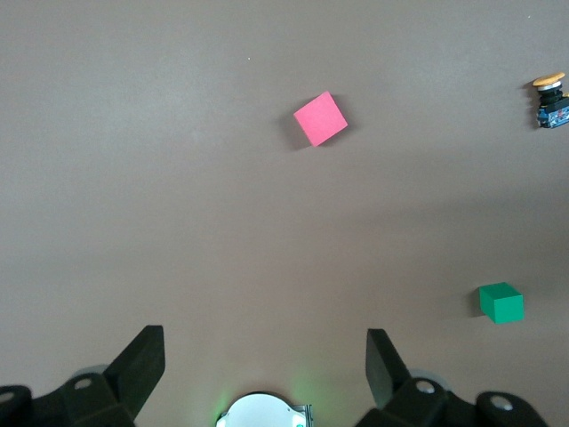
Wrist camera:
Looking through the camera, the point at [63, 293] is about 66.2 centimeters away.
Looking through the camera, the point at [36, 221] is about 62.5 centimeters away.
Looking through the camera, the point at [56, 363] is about 70.4 centimeters away.
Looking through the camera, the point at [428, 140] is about 57.5 centimeters away.
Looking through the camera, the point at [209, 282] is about 65.0 centimeters away.
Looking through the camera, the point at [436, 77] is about 54.9 centimeters away.
